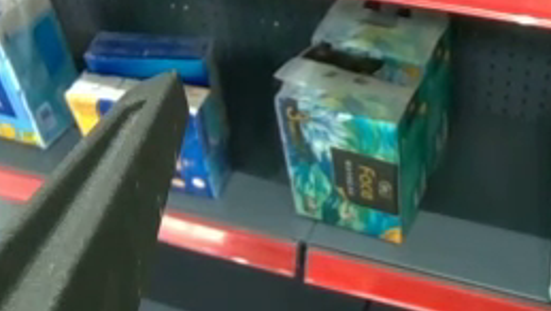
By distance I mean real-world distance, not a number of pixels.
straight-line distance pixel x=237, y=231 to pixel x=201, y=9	315 millimetres
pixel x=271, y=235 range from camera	790 millimetres
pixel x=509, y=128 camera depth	849 millimetres
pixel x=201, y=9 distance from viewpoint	944 millimetres
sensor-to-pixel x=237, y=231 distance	802 millimetres
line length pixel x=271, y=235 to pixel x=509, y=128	327 millimetres
